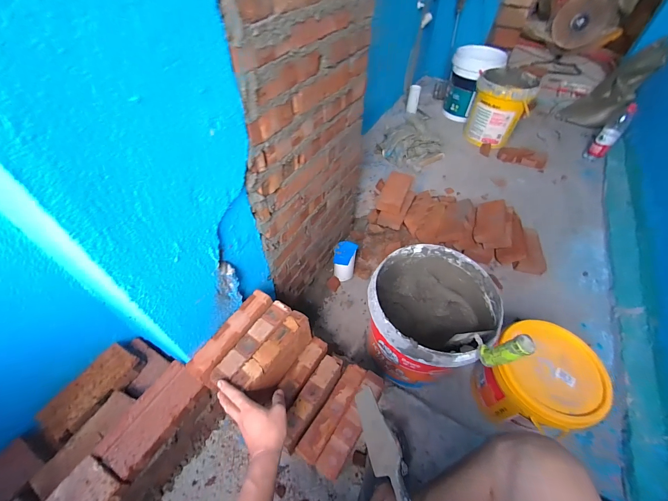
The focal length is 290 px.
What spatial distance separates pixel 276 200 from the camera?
65.9 cm

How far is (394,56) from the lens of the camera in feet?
6.142

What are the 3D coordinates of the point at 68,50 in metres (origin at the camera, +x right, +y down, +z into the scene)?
(-0.240, -0.181, 0.263)

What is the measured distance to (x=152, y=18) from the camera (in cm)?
30.9

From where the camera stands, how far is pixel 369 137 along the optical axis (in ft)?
5.726

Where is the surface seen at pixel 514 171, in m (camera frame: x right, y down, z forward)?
(0.979, -0.426, 1.571)

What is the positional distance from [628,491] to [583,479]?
0.630 metres

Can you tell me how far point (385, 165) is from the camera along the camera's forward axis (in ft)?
5.350

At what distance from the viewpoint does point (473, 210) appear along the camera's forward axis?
4.177ft

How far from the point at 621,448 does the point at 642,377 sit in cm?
24.4

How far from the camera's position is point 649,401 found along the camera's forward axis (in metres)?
0.832

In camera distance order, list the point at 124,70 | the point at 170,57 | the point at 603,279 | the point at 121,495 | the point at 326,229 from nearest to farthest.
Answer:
the point at 124,70 → the point at 170,57 → the point at 121,495 → the point at 326,229 → the point at 603,279

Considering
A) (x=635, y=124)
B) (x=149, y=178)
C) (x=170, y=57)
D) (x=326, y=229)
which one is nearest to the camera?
(x=170, y=57)

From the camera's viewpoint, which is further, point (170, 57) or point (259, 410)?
point (259, 410)

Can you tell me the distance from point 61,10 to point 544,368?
100.4cm

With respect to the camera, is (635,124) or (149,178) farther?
(635,124)

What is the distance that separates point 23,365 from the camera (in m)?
0.653

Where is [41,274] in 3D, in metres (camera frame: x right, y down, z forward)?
(-0.601, 0.049, 0.597)

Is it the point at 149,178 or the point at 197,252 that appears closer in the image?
the point at 149,178

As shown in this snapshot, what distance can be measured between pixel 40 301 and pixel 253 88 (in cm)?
63.6

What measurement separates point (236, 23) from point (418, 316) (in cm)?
81.7

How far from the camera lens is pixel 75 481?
56.3cm

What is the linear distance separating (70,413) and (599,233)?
2008 mm
